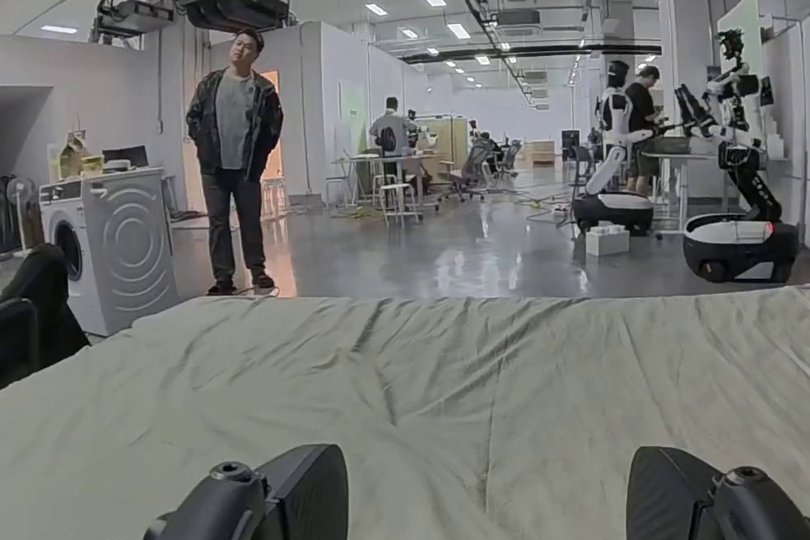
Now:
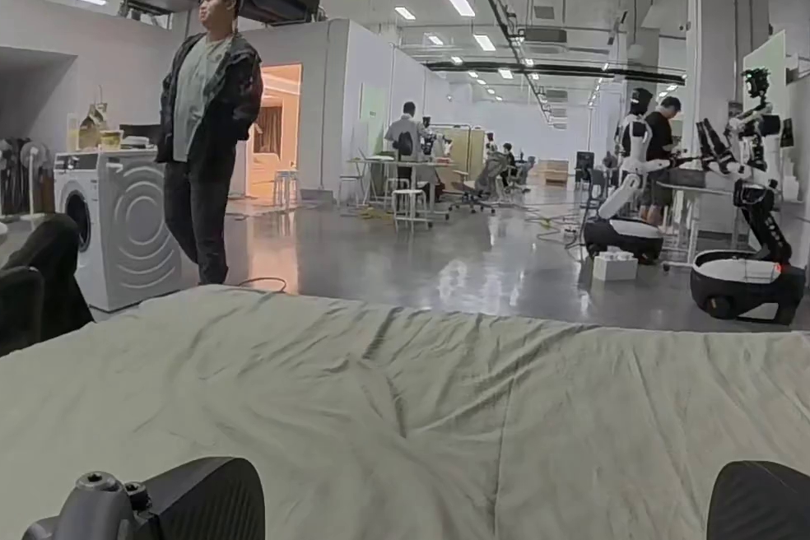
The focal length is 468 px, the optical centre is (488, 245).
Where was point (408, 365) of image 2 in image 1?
[397, 355]
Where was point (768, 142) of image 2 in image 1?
[748, 102]
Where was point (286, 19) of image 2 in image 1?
[257, 27]
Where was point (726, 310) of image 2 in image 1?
[721, 274]
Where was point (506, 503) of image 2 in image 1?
[497, 481]
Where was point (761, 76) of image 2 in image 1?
[734, 37]
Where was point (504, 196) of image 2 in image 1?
[492, 182]
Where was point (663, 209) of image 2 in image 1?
[651, 179]
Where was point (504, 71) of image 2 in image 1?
[480, 57]
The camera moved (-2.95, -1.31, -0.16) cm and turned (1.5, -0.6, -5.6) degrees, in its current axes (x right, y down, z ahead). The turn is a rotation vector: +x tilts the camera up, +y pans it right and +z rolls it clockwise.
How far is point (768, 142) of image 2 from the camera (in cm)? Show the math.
In image 1: (748, 102)
Lens distortion: too large to triangulate
Depth ≈ 236.0 cm
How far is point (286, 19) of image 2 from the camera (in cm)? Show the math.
In image 1: (257, 27)
Lens distortion: too large to triangulate
Depth ≈ 639.7 cm
